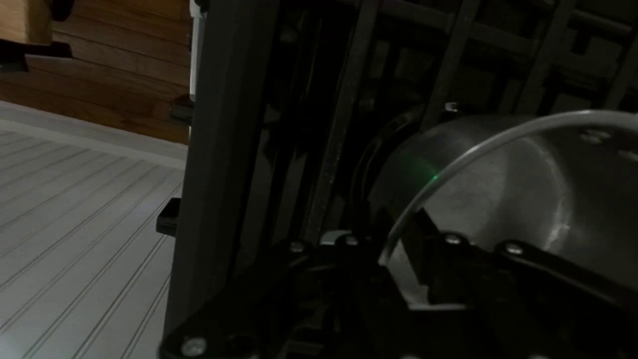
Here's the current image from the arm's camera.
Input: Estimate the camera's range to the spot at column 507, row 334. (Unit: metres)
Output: 0.076
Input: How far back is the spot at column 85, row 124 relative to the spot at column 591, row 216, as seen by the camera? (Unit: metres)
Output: 0.884
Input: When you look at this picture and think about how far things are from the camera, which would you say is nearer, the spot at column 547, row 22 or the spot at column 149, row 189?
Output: spot at column 547, row 22
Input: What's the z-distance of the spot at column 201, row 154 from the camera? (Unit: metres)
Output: 0.203
